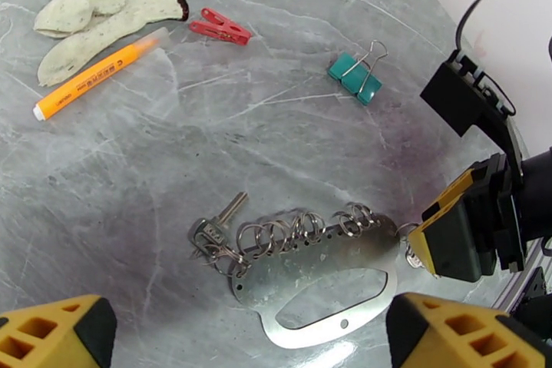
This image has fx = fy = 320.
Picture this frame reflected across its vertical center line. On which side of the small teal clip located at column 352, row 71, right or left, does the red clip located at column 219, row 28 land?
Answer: Right.
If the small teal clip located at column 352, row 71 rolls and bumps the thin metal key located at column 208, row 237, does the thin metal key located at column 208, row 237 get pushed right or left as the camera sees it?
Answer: Left.
